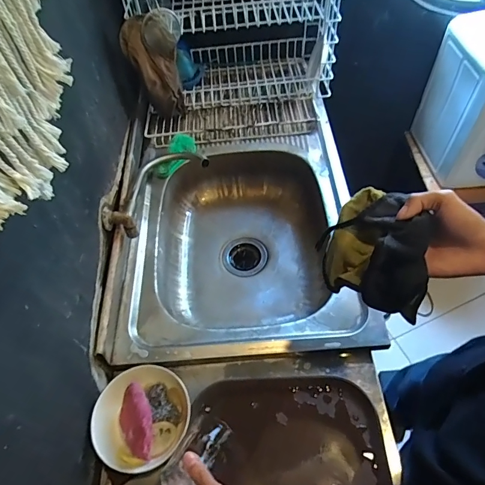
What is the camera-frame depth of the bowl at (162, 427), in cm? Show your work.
Opposite edges: (140, 365), (140, 474)
Physical span parallel to the image plane ≈ 17.0 cm
Span in the image = 474 − 365 = 109 px
Focal length ≈ 380 px
Distance from the camera = focal length × physical span ÷ span in the image = 380 × 17.0 ÷ 109 = 59.3 cm
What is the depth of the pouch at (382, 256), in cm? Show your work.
Opposite edges: (316, 243), (427, 289)
Physical span parallel to the image plane ≈ 14.4 cm
Span in the image = √((427 − 316)² + (289 − 243)²) = 120 px
Distance from the camera = focal length × physical span ÷ span in the image = 380 × 14.4 ÷ 120 = 45.6 cm
